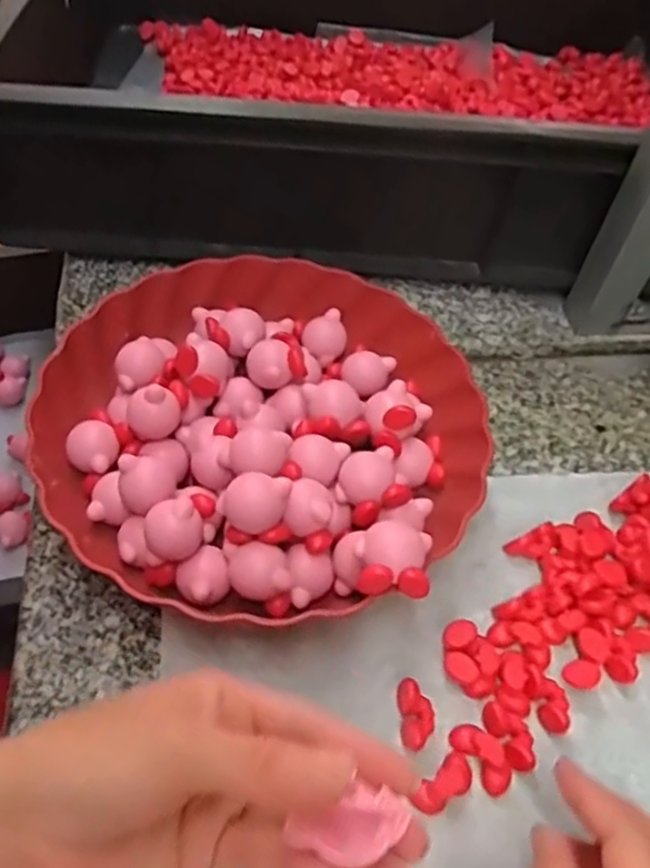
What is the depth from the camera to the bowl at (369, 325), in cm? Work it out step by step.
Edges: (28, 441), (492, 441)
Real span across the view: about 26.8 cm
Span in pixels = 492 - 28 = 464 px
Focal length: about 710 px
Depth = focal length * real span / span in pixels = 710 * 26.8 / 464 = 41.0 cm
